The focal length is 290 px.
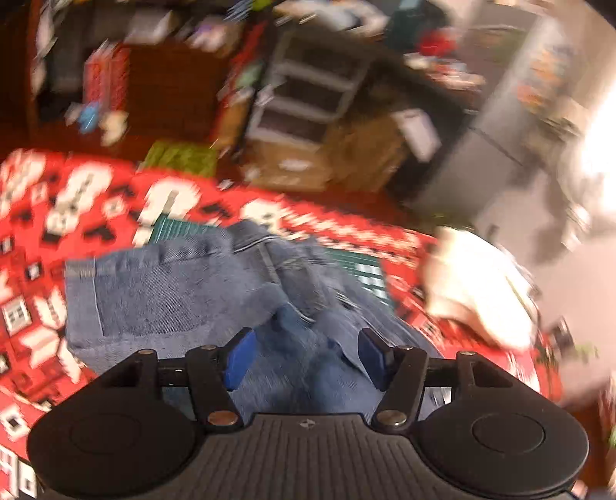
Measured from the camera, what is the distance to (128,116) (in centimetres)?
107.8

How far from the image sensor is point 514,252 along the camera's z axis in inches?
54.35

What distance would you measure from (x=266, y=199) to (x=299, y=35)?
121.7cm

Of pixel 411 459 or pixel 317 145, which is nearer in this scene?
pixel 411 459

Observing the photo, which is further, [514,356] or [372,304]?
[514,356]

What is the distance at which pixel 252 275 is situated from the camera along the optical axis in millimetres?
285

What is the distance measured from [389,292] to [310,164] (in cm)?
115.9

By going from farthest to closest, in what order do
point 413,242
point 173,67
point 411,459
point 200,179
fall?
point 173,67 > point 413,242 > point 200,179 > point 411,459

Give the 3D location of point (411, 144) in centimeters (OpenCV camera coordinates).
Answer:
(50.8, -60.6, 125.2)

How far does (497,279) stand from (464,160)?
1.159 m

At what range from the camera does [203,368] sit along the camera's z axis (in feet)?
0.276

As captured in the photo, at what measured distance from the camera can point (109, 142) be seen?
1.033m

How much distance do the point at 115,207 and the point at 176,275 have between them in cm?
14.0

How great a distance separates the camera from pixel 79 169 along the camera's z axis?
0.954ft

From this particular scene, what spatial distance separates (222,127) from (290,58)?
500mm

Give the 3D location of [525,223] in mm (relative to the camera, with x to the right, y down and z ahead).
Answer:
(1272, -259, 1312)

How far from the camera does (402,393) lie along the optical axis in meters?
0.071

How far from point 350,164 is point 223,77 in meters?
0.767

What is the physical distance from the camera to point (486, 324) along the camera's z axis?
0.356 metres

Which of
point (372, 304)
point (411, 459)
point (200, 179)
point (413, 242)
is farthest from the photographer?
point (413, 242)

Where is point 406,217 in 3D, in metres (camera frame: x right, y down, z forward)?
(0.539, -0.275, 1.491)

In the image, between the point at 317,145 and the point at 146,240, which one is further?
the point at 317,145

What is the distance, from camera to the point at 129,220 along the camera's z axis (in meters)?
0.284
